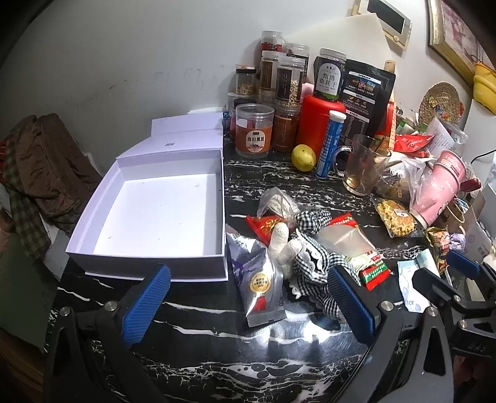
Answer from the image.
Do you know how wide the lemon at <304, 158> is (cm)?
5.3 cm.
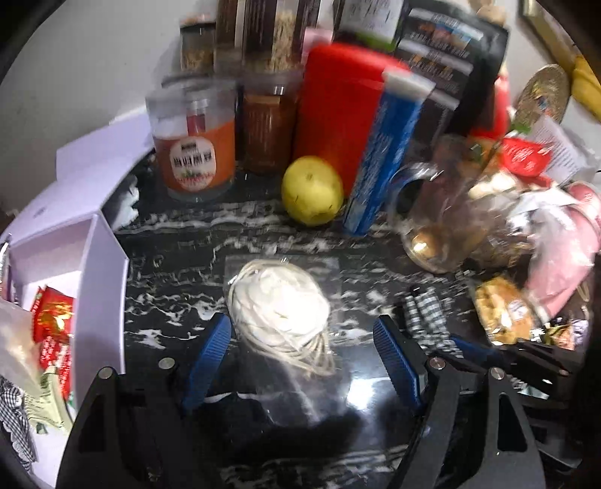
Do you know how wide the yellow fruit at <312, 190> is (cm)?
5.1 cm.
